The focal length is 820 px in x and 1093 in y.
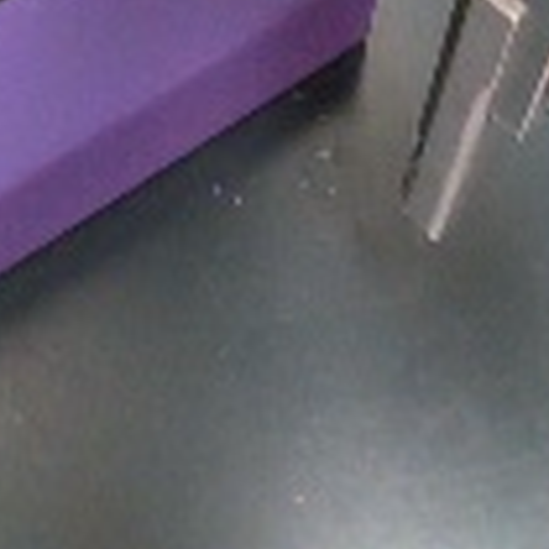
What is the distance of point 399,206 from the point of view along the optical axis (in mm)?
166

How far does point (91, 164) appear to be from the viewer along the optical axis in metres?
0.148

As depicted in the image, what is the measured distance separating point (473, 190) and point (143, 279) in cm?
6.7

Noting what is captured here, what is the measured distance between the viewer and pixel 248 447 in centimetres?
14.6

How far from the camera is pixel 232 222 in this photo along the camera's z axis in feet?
0.531

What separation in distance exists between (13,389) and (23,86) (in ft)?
0.136

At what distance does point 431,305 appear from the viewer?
15.8 cm

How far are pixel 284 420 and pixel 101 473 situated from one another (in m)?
0.032

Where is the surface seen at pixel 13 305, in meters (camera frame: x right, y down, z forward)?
(-0.049, 0.004, 0.151)

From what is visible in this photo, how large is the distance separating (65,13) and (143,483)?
68mm

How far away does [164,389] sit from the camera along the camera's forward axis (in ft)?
0.487

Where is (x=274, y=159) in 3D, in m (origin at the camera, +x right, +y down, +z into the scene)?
(0.000, -0.018, 0.168)

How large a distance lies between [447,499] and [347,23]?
0.073 metres

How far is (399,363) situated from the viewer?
15.4cm

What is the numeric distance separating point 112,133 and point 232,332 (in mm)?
35

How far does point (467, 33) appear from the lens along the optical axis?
0.119m

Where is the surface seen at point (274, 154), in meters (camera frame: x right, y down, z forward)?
(0.000, -0.019, 0.169)

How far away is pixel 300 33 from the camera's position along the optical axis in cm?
16.3
